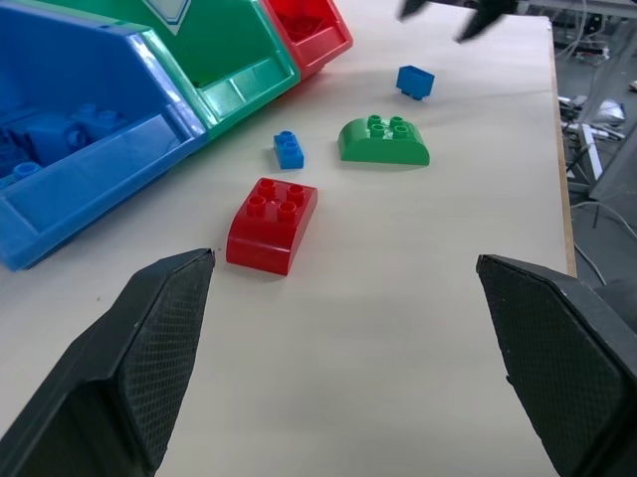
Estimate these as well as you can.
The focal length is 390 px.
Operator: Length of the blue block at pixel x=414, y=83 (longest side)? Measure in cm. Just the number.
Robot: 3.4
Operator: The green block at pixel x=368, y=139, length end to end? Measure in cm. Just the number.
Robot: 5.7
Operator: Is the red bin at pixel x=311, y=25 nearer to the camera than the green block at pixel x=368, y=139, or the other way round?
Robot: green block
